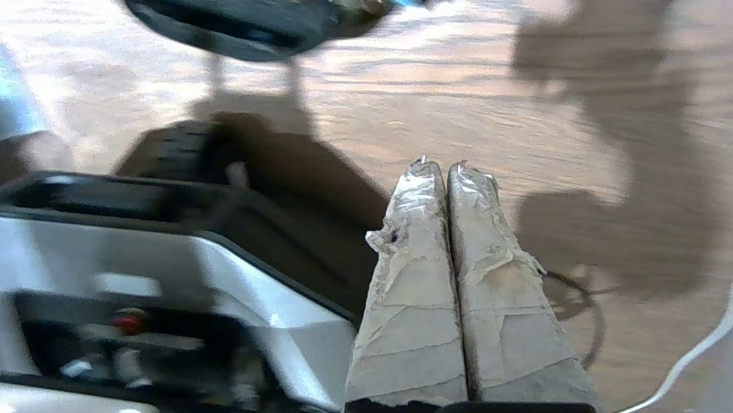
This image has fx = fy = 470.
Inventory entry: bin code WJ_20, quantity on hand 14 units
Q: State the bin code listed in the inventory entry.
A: WJ_20
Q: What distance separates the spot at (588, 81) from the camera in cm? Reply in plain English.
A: 50.2 centimeters.
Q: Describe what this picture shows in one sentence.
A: A close-up from a gripper's camera shows two worn, tape-wrapped fingers above a wood-grain surface, beside a blurry grey and black object.
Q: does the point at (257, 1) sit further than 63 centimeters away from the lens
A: No.
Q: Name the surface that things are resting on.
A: A wood-grain surface
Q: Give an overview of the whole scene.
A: Two gripper fingers wrapped in scuffed, peeling tape reach in from the bottom edge over a wood-grain surface. A grey and black object with a small red part sits at the left, and another dark object is cut off by the top edge. Shadows fall across the surface, and a white cable runs along the lower right.
